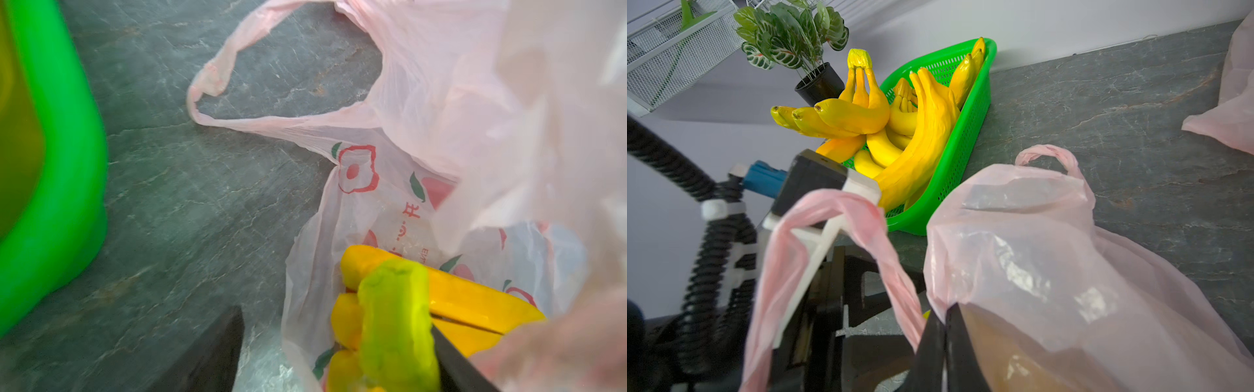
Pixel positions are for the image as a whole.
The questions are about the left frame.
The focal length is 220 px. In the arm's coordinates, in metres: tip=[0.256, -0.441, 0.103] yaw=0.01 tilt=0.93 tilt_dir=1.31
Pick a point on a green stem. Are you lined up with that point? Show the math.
Green stem: pixel (393, 312)
Where the gripper would land, going straight down: (280, 308)
Gap right in the image ≈ 0.014 m
Gap up in the image ≈ 0.003 m
Image right, in the arm's axes = (cos(yaw), sin(yaw)) = (cos(0.01), sin(0.01)) = (1.000, 0.010)
Image up, in the arm's axes = (-sin(yaw), cos(yaw)) = (-0.010, 1.000)
Move = gap right · image right + gap up · image up = 0.014 · (1.000, 0.010) + 0.003 · (-0.010, 1.000) = (0.014, 0.003) m
New position = tip + move = (0.256, -0.441) + (0.014, 0.003) = (0.270, -0.438) m
Length of the move = √(0.014² + 0.003²) = 0.014 m
Lined up (within 0.02 m)? 0.014 < 0.02, so yes
